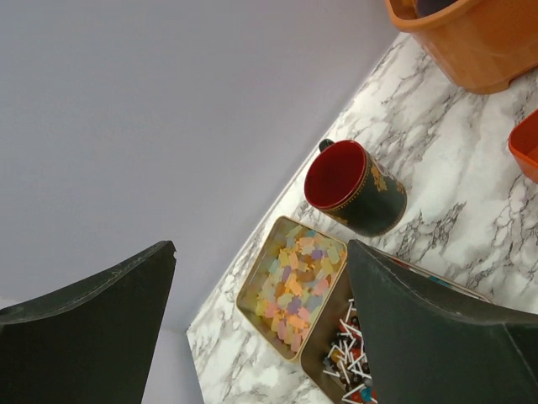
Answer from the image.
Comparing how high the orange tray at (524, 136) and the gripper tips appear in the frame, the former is higher.
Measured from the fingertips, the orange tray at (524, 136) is 365 mm away.
